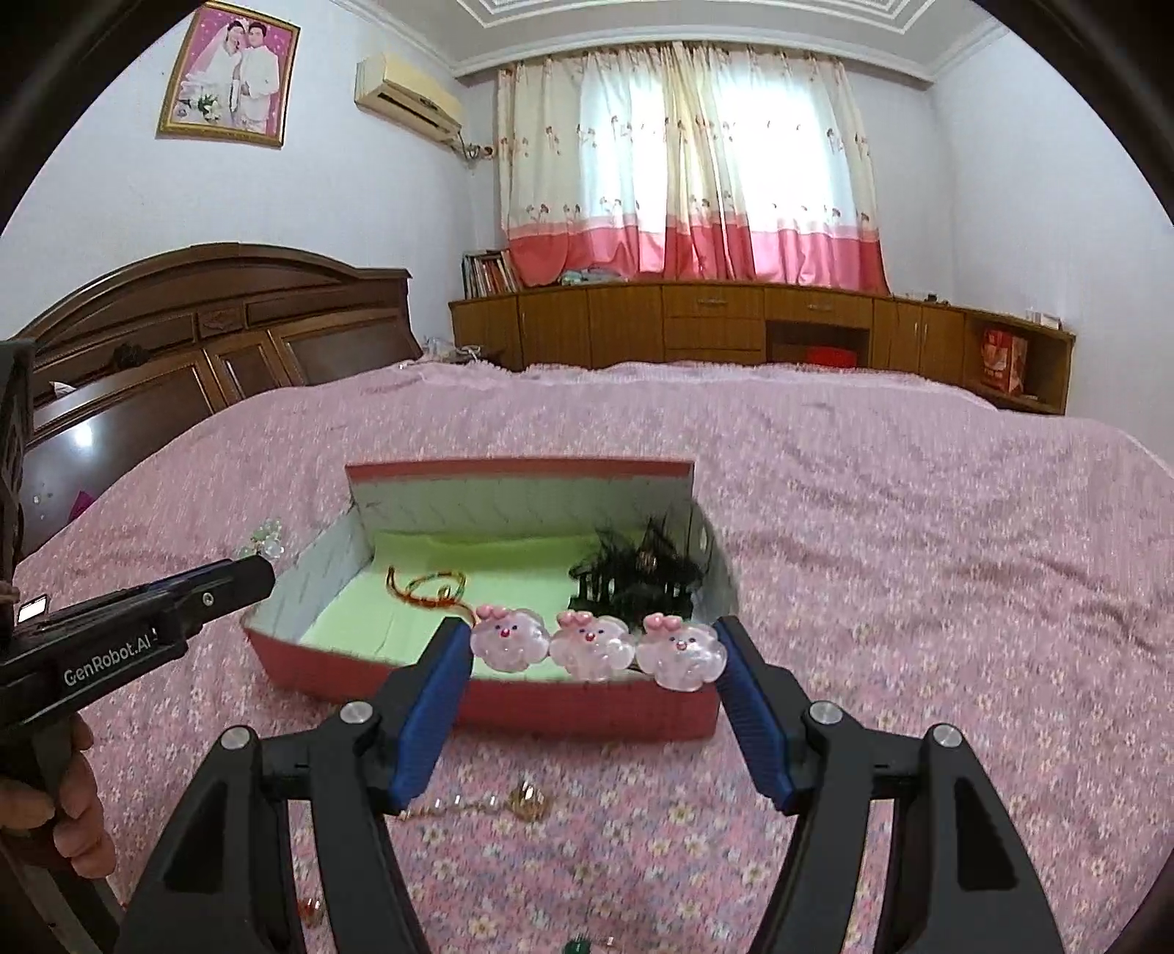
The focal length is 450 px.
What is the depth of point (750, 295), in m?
1.929
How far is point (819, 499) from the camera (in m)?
0.371
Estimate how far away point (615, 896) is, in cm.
12.6
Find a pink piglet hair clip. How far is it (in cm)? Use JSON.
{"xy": [597, 649], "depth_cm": 10.6}
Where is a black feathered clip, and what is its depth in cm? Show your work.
Location: (629, 581)
Edge pixels: (578, 585), (698, 562)
Size in pixels = √((698 − 578)² + (585 − 562)²) = 122 px
Physical size ≈ 7.6 cm
Distance from the camera = focal length × physical size / size in pixels = 450 × 7.6 / 122 = 28.0 cm
